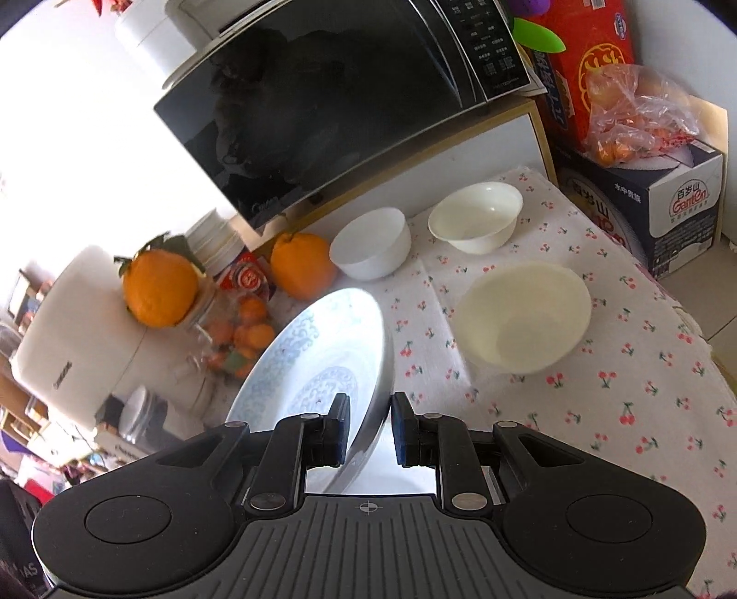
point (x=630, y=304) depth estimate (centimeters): 23.0
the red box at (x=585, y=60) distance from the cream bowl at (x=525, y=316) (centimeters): 51.3
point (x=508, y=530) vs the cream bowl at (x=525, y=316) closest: point (x=508, y=530)
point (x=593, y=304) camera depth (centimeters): 25.4
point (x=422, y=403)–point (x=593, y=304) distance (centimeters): 17.5
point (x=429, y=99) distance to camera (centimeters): 35.8
